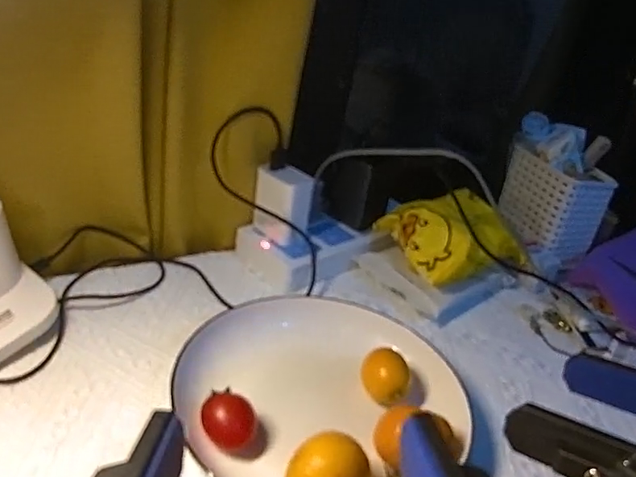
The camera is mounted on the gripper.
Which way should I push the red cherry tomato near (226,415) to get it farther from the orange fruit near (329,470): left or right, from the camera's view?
left

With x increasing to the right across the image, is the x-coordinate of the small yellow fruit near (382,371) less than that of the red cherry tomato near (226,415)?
no

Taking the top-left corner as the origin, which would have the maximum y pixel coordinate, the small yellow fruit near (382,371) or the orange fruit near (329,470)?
the orange fruit

